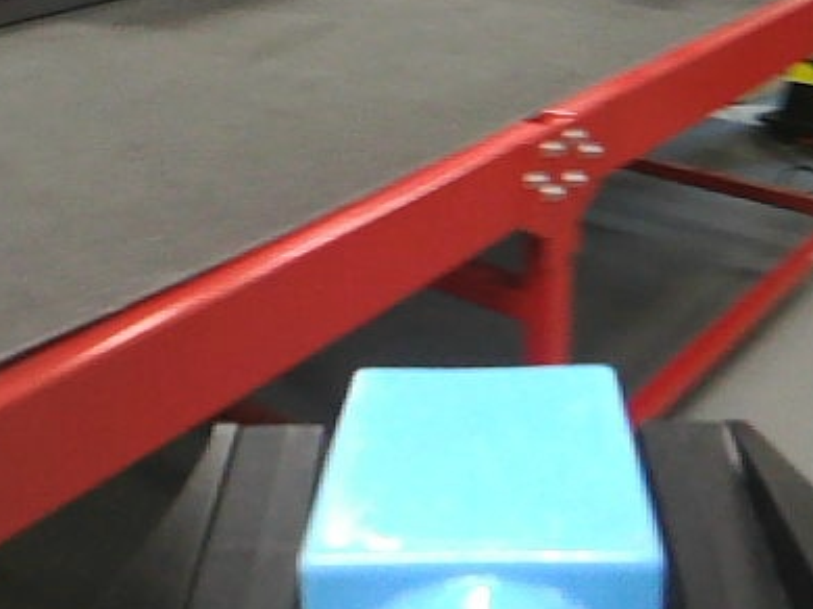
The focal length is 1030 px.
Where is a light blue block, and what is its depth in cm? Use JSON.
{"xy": [482, 524], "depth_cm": 9.2}
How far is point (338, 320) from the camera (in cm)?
82.2
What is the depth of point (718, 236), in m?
3.133
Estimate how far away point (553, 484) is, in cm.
9.9
